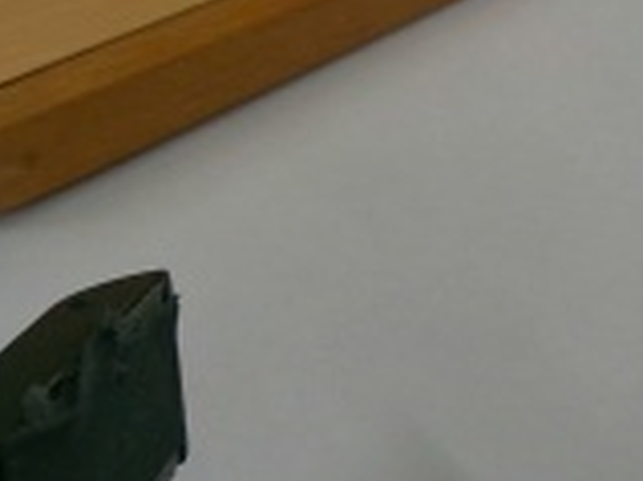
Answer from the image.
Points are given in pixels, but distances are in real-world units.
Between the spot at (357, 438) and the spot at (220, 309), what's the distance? The distance separating the spot at (357, 438) and the spot at (220, 309) is roughly 3.5 cm.
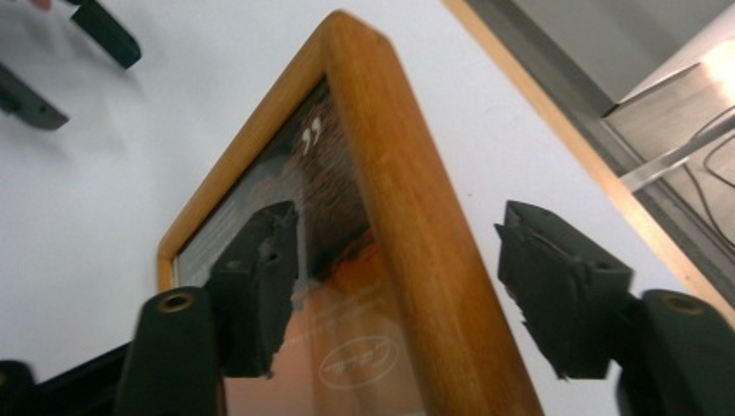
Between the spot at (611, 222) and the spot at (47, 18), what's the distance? The distance separating the spot at (611, 222) and the spot at (47, 18) is roughly 46.4 cm.
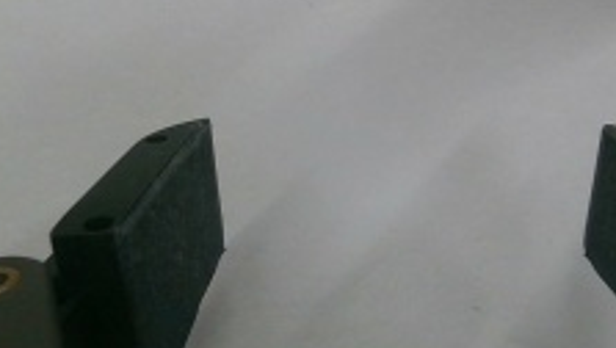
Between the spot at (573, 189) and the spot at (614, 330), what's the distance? The distance separating the spot at (573, 189) and the spot at (614, 330) is roughly 3.2 cm.
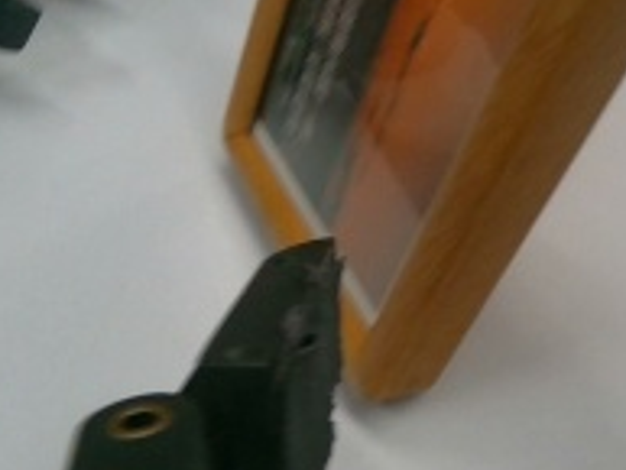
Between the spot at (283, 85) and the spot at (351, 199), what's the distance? The distance separating the spot at (283, 85) and the spot at (351, 199) is roughly 5.1 cm.
